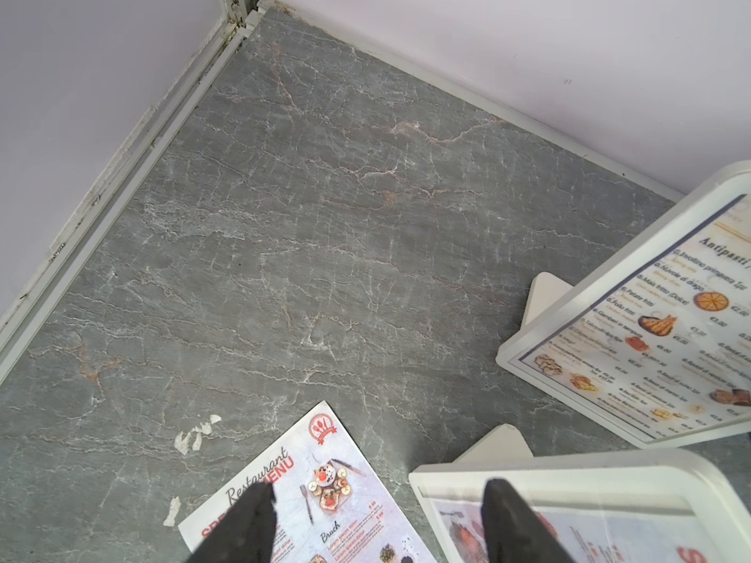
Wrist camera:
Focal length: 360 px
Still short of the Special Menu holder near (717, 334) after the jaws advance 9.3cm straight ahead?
yes

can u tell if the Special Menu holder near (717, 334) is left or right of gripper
right

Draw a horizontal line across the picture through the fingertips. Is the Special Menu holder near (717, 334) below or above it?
above

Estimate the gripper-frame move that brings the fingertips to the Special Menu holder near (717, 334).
21.9cm to the right, 3.3cm down and 13.2cm forward

